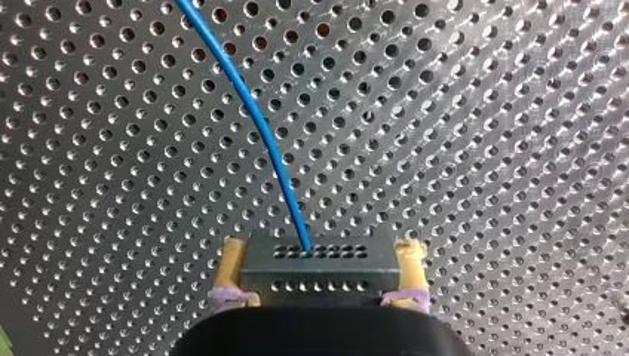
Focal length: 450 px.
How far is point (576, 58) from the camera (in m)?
0.282
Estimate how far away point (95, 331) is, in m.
0.400
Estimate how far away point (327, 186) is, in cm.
32.7
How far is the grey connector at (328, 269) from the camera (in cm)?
11.4
